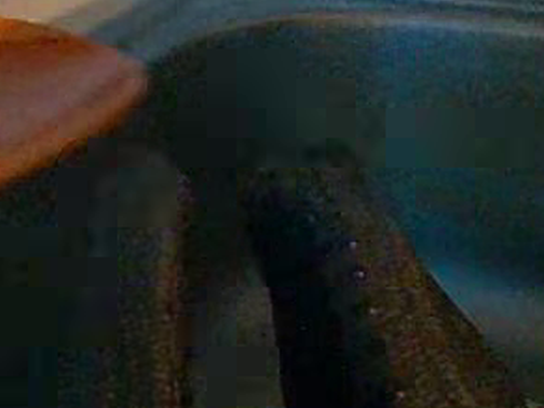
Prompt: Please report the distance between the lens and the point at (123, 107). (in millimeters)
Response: 192 millimeters

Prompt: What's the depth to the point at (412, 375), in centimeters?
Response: 6.5 centimeters

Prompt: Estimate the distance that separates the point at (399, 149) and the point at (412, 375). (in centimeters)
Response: 35.6 centimeters

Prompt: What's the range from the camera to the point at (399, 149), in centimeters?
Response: 41.4 centimeters

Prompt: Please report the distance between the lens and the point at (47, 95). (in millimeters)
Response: 200 millimeters

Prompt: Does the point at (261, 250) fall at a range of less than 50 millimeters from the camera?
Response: No

